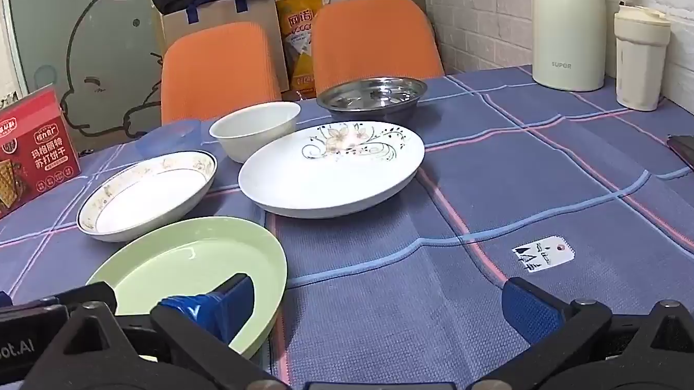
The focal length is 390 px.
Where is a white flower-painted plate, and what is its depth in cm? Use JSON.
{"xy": [335, 170], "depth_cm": 39.9}
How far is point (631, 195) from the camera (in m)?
0.296
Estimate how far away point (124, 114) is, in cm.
141.3
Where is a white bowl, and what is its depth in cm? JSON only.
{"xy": [275, 113], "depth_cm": 48.8}
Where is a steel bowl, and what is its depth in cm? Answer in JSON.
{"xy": [370, 93], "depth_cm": 52.5}
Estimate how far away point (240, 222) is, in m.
0.297
